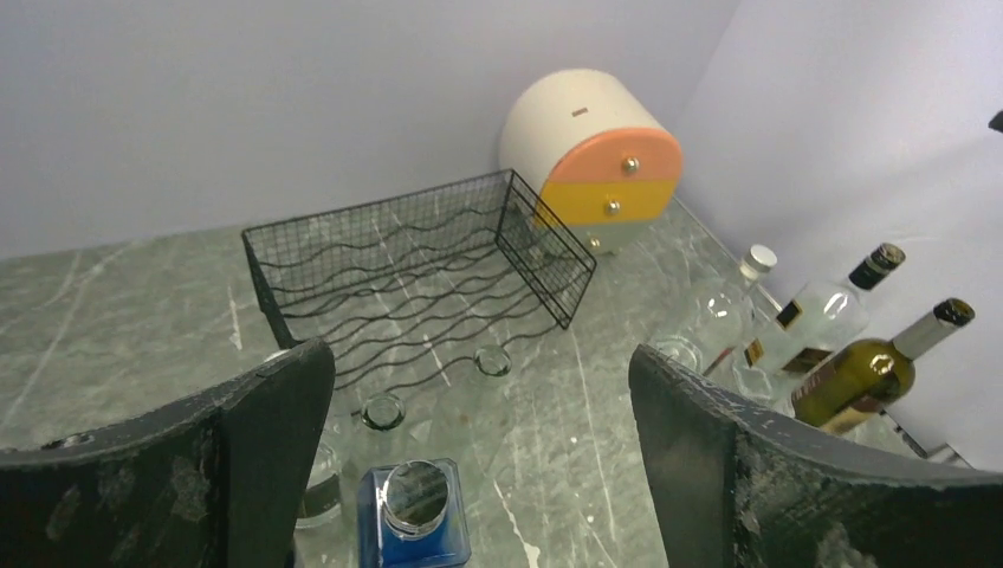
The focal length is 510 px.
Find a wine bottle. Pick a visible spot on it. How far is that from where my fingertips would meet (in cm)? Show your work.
Where the fingertips would meet: pixel (479, 347), depth ≈ 14.9 cm
Wine bottle: pixel (823, 318), depth ≈ 61.5 cm
Forward = object depth - fingertip depth = 61.5 - 14.9 = 46.6 cm
Right of the fingertips ≈ 39.9 cm
Down from the fingertips ≈ 2.1 cm
Straight-line distance = √(forward² + right² + down²) = √(46.6² + 39.9² + 2.1²) = 61.4 cm
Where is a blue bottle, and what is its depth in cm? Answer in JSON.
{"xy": [412, 521], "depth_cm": 26.7}
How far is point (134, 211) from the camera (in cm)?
67.6
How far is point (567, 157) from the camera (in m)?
0.669
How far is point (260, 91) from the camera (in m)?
0.639
